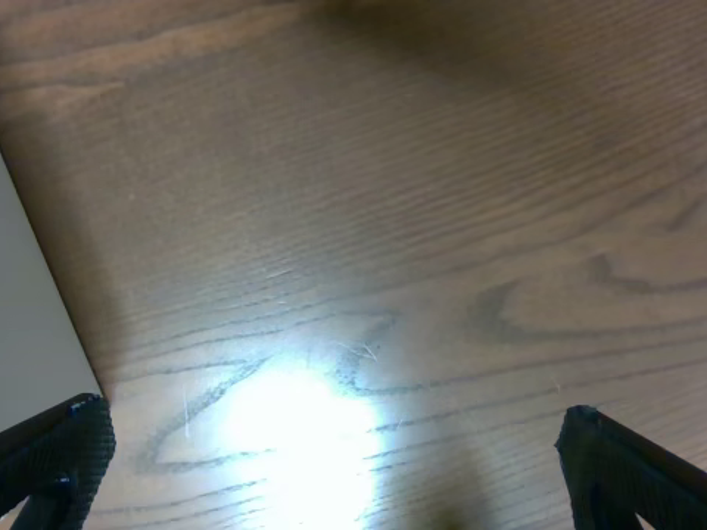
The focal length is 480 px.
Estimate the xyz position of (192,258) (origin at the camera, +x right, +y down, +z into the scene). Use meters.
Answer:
(-0.098, -0.004, 0.285)

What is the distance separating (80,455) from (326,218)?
21.3cm

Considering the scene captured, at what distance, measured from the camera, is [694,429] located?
0.319 meters

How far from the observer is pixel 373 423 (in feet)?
1.010

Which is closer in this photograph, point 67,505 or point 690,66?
point 67,505

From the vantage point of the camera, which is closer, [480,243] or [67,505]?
[67,505]

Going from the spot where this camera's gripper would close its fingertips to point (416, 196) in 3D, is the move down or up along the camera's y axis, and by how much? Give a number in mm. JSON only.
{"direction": "up", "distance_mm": 75}

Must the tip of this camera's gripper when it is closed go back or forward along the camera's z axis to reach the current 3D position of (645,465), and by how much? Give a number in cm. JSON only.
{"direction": "back", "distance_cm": 2.2}

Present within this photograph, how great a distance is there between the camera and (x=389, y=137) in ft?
0.921

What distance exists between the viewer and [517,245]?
11.59 inches

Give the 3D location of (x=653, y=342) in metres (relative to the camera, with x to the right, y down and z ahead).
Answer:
(0.189, 0.049, 0.308)

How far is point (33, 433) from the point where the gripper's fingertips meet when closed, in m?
0.052

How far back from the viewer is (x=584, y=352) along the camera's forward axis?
1.008 feet

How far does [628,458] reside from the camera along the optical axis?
77 millimetres

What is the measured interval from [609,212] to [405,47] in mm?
156

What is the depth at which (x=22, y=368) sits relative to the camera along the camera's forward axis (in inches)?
9.16

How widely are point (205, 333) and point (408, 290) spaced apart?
12.8 centimetres

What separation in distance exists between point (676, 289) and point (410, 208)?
0.174 m

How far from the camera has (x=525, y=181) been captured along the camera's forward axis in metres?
0.289

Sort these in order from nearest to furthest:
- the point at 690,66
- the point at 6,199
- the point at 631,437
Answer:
the point at 631,437 < the point at 6,199 < the point at 690,66

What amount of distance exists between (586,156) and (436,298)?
122 mm

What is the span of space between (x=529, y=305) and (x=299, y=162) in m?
0.166

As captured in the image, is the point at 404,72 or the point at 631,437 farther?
the point at 404,72

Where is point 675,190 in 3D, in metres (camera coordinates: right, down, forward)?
(0.193, -0.045, 0.294)

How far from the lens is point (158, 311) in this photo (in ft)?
0.950

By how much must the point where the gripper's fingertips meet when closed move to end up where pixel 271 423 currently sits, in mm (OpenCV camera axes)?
(-48, 67, 210)

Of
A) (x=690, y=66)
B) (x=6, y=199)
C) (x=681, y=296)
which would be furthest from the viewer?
(x=681, y=296)
